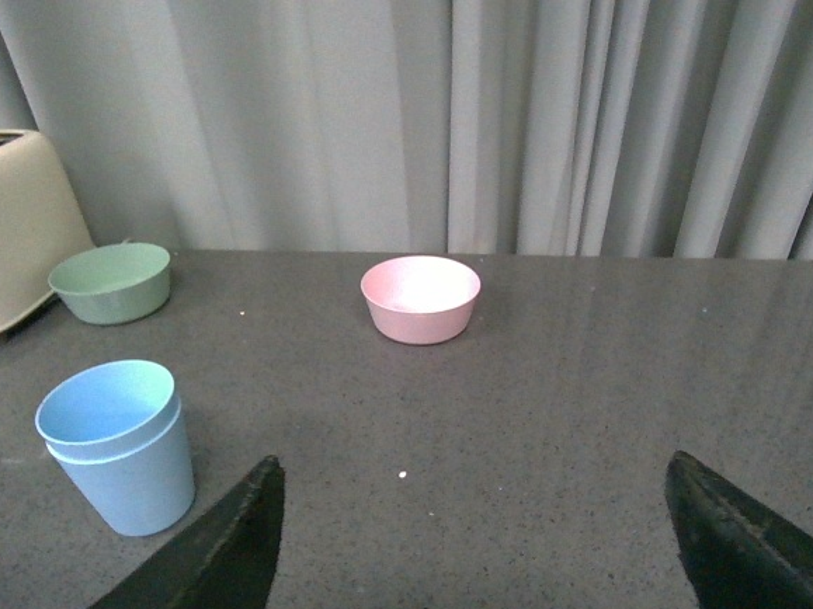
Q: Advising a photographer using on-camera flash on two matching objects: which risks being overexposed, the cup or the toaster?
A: the cup
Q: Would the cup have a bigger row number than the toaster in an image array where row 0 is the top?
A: yes
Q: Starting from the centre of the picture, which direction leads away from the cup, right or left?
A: right
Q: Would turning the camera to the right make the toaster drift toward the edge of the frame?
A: yes
